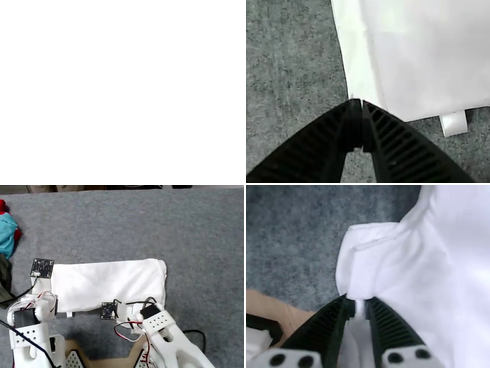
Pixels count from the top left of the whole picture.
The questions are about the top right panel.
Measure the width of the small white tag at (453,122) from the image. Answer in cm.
1.5 cm
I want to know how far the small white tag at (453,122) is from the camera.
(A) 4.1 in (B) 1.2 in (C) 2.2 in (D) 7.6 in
D
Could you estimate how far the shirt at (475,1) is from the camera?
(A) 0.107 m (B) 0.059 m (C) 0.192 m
C
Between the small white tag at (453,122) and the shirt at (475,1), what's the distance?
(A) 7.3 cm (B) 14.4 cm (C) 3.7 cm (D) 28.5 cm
A
